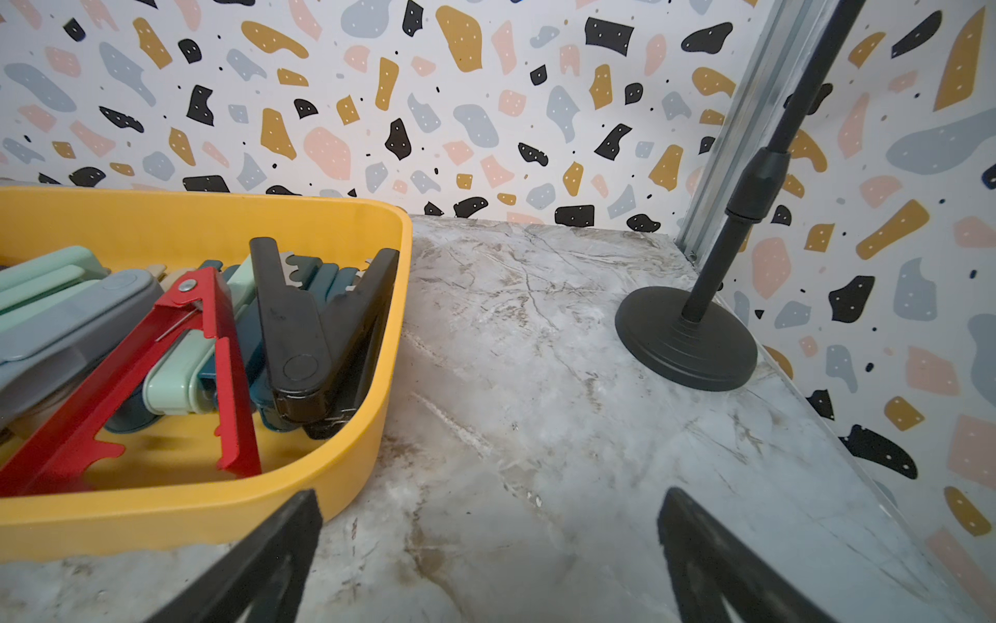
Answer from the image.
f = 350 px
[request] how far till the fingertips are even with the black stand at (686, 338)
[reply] 186 mm
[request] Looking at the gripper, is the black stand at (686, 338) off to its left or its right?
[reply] right
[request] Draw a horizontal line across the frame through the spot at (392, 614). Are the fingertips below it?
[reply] no
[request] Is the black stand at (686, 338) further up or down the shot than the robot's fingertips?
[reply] up
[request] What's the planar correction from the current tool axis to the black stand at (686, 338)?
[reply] right 159 mm / down 61 mm
